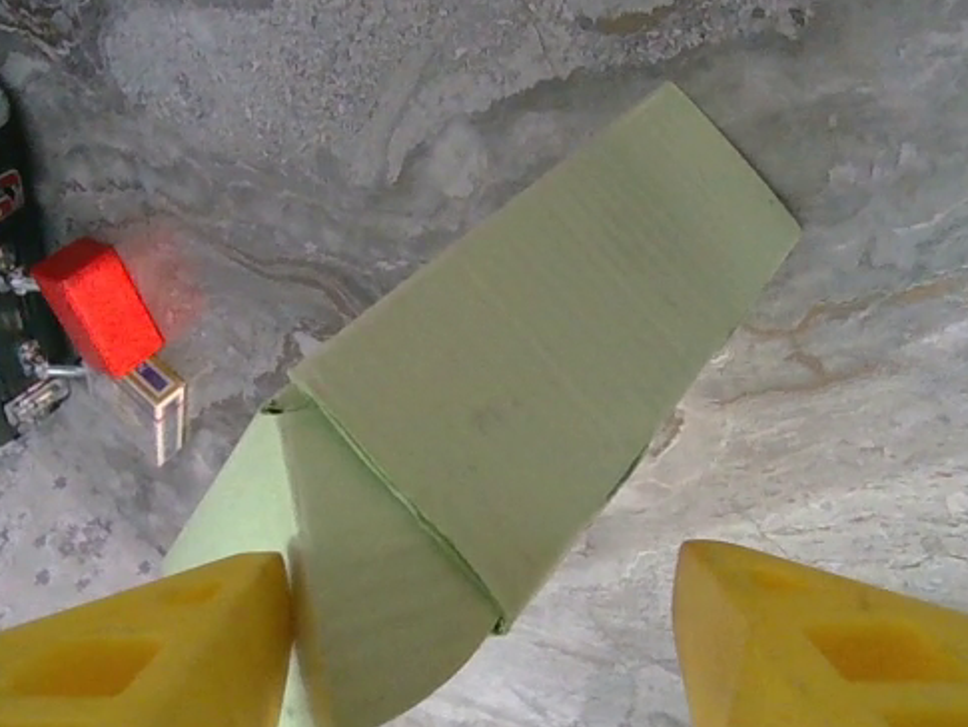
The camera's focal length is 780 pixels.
> Placing a thin print of this photo face up on a lightbox and looking down, which side would the red block seen at (84, 282) appear on: right or left?
left
> In a left-right flipped copy of this image, is the red block seen at (84, 282) to the right or left of the gripper?
right
